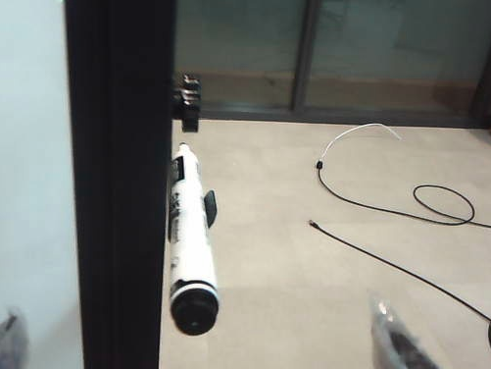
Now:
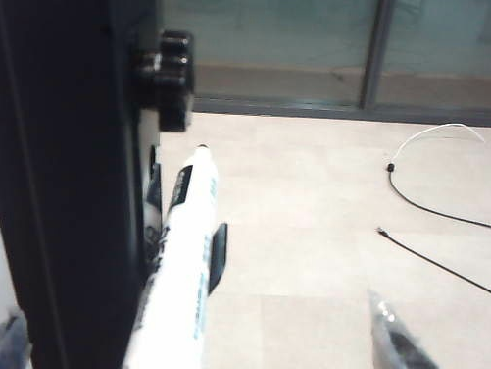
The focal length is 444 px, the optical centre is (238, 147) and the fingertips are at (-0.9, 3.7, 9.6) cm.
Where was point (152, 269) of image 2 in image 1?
[175, 215]
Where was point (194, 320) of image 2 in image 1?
[205, 237]
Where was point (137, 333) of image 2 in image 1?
[177, 244]
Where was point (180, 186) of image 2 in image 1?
[177, 169]
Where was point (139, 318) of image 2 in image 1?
[175, 238]
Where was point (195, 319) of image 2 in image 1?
[205, 237]
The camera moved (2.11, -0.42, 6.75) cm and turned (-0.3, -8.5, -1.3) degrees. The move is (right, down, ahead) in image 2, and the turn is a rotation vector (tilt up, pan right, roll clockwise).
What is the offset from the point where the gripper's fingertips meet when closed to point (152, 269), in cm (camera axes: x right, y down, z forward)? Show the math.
Same point in image 1: (175, 215)
Lens distortion: small
With the camera's turn undone = (175, 215) rotated by (0.3, 8.5, 1.3) degrees = (240, 211)
Disparity in x = 240 - 152 = 88 px
Pixels from centre = 240 - 238 = 2 px
Depth = (focal length * move right - pixels from centre * move ahead) / disparity = (444 * 2.11 - 2 * 6.75) / 88 = (936.84 - 13.5) / 88 = 923.34 / 88 = 10.5 cm
Right of the camera = (x - centre x) * depth / focal length = (152 - 238) * 10.5 / 444 = -2.0 cm
Down from the camera = (y - centre y) * depth / focal length = (269 - 147) * 10.5 / 444 = 2.9 cm
From the fingertips = (right, down, depth) - fingertips = (-2.0, 2.9, 10.5) - (-0.9, 3.7, 9.6) = (-1.1, -0.8, 0.9) cm
Would the fingertips close on that exact spot? maybe
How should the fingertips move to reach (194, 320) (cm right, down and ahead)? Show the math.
Same point in image 1: (205, 237)
Lens distortion: small
With the camera's turn undone = (205, 237) rotated by (0.3, 8.5, 1.3) degrees = (269, 235)
Disparity in y = 235 - 320 = -85 px
Pixels from centre = 235 - 147 = 88 px
Depth = (focal length * move down - pixels from centre * move ahead) / disparity = (444 * (-0.42) - 88 * 6.75) / (-85) = (-186.48 - 594) / (-85) = -780.48 / (-85) = 9.2 cm
Right of the camera = (x - centre x) * depth / focal length = (194 - 238) * 9.2 / 444 = -0.9 cm
Down from the camera = (y - centre y) * depth / focal length = (320 - 147) * 9.2 / 444 = 3.6 cm
From the fingertips = (right, down, depth) - fingertips = (-0.9, 3.6, 9.2) - (-0.9, 3.7, 9.6) = (0.0, -0.1, -0.4) cm
Would the fingertips close on that exact spot? yes
